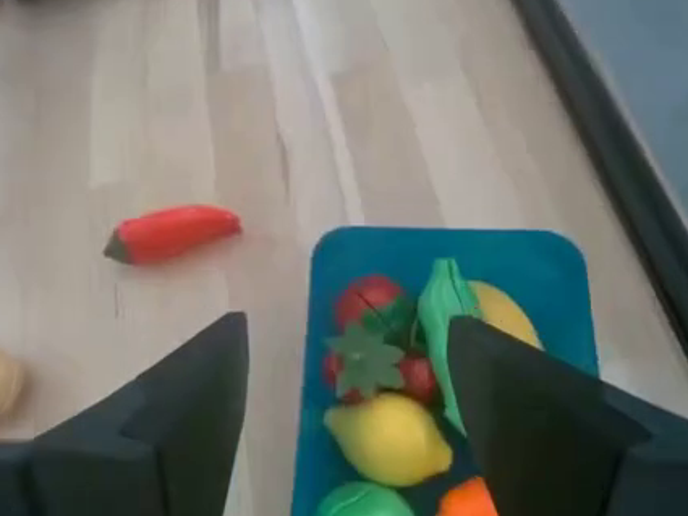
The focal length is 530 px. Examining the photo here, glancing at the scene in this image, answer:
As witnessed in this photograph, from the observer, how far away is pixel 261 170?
364mm

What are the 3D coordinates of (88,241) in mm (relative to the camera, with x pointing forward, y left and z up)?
(347, 179, 11)

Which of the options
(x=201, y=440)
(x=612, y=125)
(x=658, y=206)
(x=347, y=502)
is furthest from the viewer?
(x=612, y=125)

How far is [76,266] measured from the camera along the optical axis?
0.34 meters

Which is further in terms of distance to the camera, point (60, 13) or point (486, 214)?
point (60, 13)

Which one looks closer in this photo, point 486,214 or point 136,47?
point 486,214

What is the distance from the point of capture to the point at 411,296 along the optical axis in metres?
0.29

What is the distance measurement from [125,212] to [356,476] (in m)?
0.23

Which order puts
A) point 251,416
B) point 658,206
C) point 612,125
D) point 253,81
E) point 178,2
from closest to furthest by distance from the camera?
point 251,416
point 658,206
point 612,125
point 253,81
point 178,2

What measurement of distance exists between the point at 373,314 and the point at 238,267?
10.5 cm

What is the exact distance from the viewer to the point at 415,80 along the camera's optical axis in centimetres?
39.1

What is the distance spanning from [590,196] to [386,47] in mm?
184

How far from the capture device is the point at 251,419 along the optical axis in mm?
293

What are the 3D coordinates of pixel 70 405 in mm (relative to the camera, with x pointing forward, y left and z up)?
(300, 166, -90)

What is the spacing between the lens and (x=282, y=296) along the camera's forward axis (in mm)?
324

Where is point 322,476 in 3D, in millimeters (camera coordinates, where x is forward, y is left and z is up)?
(252, 11, -106)

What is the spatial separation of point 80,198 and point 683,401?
39.4cm

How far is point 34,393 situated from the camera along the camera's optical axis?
0.997ft

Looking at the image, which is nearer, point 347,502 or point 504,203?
point 347,502

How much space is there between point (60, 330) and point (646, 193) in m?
0.37

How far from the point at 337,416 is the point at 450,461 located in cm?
5.7

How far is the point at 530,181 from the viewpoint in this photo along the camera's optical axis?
1.147ft

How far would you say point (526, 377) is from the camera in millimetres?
79
